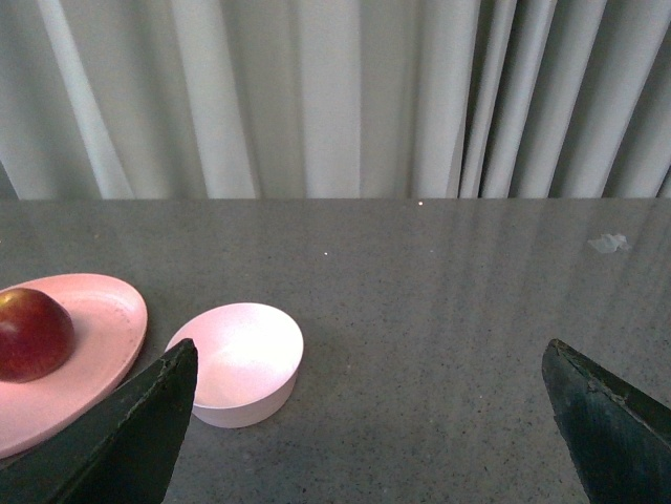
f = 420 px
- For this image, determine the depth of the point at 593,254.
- 57.0cm.
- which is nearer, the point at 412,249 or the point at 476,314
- The point at 476,314.
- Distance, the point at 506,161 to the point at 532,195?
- 9.1cm.
